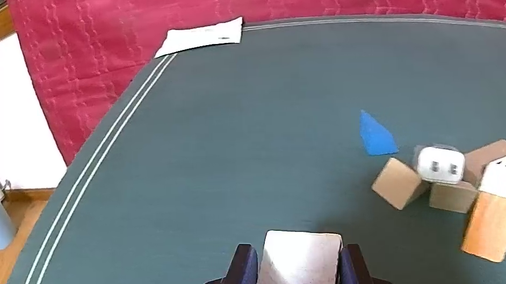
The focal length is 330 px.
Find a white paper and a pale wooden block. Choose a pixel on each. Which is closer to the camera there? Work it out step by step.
White paper: pixel (225, 33), depth ≈ 52.6 cm
Pale wooden block: pixel (399, 183), depth ≈ 22.3 cm
Comparison: 22.3 < 52.6
Closer to the camera: pale wooden block
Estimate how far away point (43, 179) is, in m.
1.253
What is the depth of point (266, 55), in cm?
44.6
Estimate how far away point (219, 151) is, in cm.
28.7
